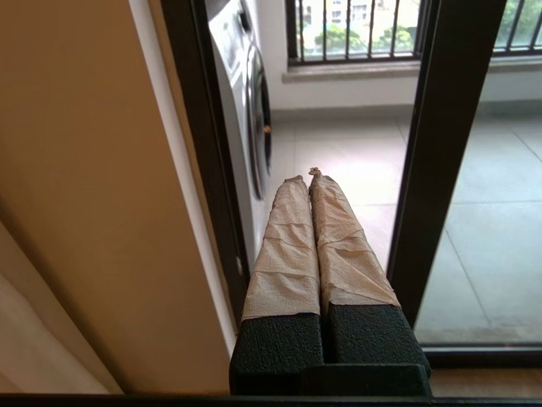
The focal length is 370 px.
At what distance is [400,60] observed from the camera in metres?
2.217

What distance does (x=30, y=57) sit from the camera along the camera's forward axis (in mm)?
458

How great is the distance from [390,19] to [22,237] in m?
2.160

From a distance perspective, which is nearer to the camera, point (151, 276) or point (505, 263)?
point (151, 276)

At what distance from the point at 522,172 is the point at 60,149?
1.906 m

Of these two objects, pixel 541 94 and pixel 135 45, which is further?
pixel 541 94

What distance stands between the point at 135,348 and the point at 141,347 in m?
0.016

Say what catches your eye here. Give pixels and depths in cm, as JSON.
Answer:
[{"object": "tan wall", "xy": [55, 170], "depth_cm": 57.2}]

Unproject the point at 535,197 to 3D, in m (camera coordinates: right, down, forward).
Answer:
(1.162, -0.026, 1.585)

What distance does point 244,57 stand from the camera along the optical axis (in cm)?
105.0

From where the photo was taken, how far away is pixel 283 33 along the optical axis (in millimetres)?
2132

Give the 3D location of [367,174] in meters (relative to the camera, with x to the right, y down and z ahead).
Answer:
(0.481, -0.143, 1.834)

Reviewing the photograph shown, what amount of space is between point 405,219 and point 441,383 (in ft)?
1.916

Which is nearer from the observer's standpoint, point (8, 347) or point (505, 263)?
point (8, 347)

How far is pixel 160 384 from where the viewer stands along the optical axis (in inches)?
40.51

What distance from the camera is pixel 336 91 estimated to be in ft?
7.361

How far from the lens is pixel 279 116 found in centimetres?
236.0

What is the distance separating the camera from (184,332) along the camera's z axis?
2.733 feet
